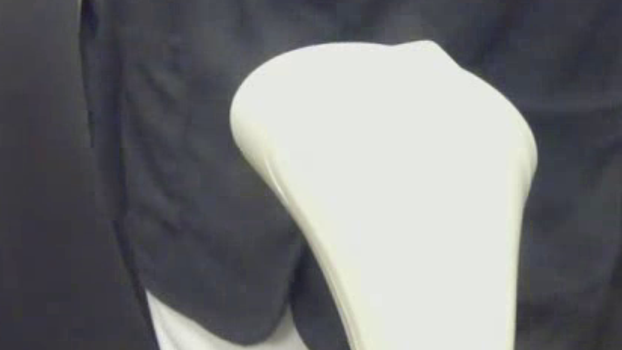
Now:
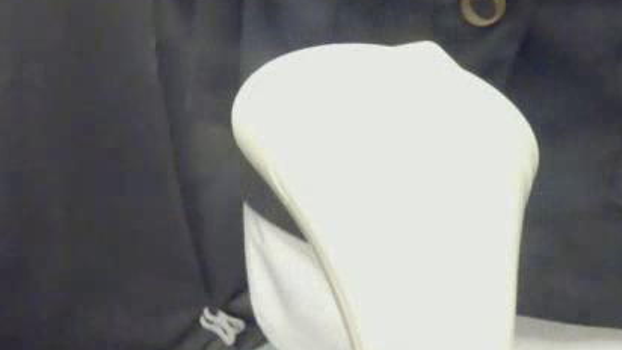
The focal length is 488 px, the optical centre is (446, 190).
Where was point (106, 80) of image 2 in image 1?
[45, 151]
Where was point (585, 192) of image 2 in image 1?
hidden
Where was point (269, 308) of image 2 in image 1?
out of view
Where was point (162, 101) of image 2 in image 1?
[98, 169]
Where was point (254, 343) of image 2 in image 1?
out of view
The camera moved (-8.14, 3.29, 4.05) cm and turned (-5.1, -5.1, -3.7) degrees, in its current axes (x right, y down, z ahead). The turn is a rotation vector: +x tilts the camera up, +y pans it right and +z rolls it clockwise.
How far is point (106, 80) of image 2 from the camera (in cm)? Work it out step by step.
Match in image 1: (45, 151)
Lens distortion: too large to triangulate
Depth by eye ≈ 74.1 cm
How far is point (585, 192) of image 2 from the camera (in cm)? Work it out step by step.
Match in image 1: hidden, so can't triangulate
Depth by eye ≈ 25.5 cm
